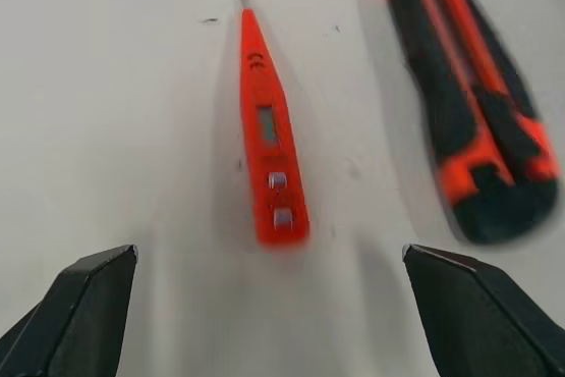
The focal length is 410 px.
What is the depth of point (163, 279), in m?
0.128
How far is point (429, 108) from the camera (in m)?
0.149
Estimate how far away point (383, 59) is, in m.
0.156
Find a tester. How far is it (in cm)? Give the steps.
Position in the image: (265, 147)
Opposite edges: (243, 130), (291, 124)
Apparent size = sqrt((291 - 243)^2 + (130 - 124)^2) = 48 px
True size ≈ 1.6 cm
Distance from the camera = focal length * true size / apparent size = 410 * 1.6 / 48 = 13.7 cm
